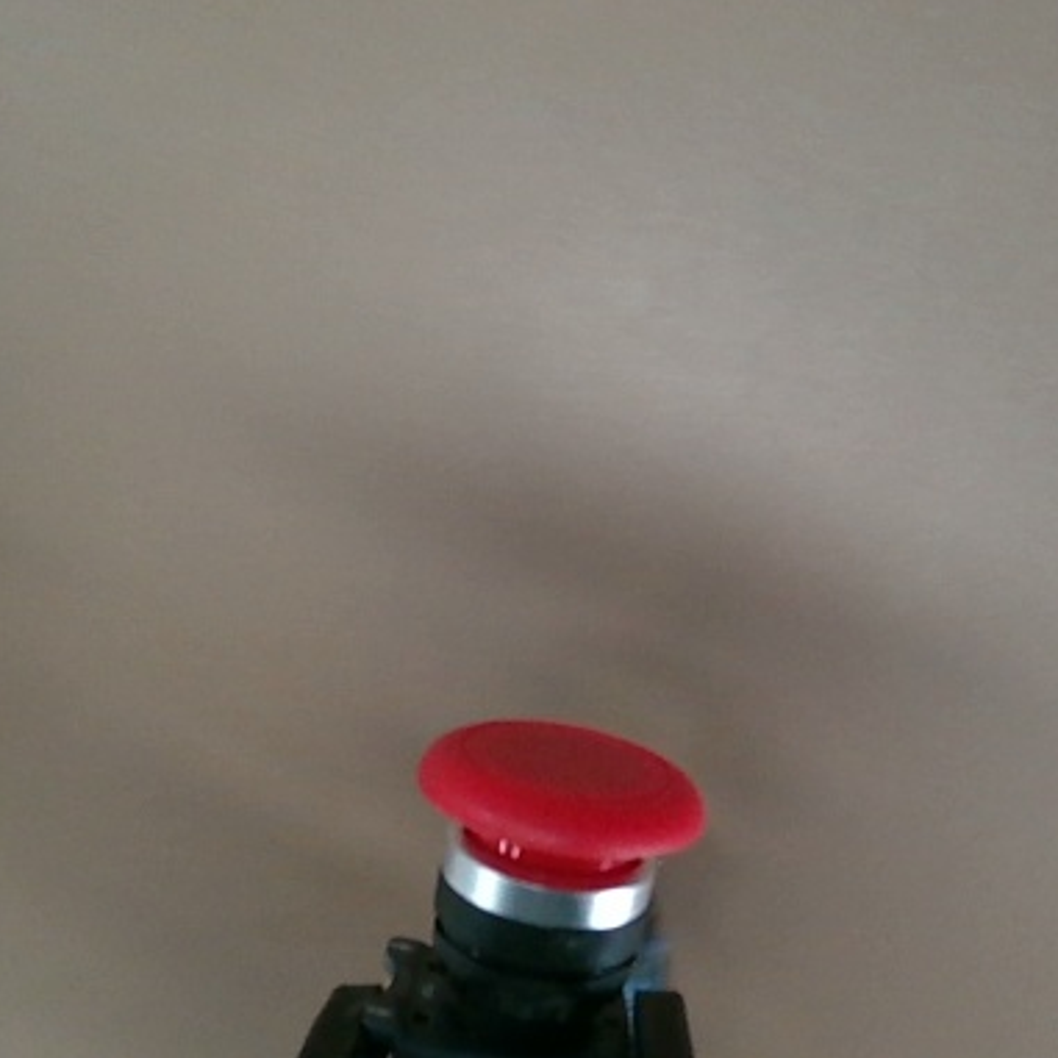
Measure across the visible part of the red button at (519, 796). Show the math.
Real span ≈ 3.9 cm
Endpoints: (421, 777), (698, 833)
Span in pixels = √((698 - 421)² + (833 - 777)²) = 283 px
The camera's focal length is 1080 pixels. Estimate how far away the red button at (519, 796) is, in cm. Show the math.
Depth = focal length · real span / span in pixels = 1080 · 3.9 / 283 = 14.9 cm
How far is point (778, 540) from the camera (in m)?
0.347
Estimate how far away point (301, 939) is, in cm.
39.6
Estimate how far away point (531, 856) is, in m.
0.144
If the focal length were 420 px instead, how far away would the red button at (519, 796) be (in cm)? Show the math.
Depth = focal length · real span / span in pixels = 420 · 3.9 / 283 = 5.8 cm
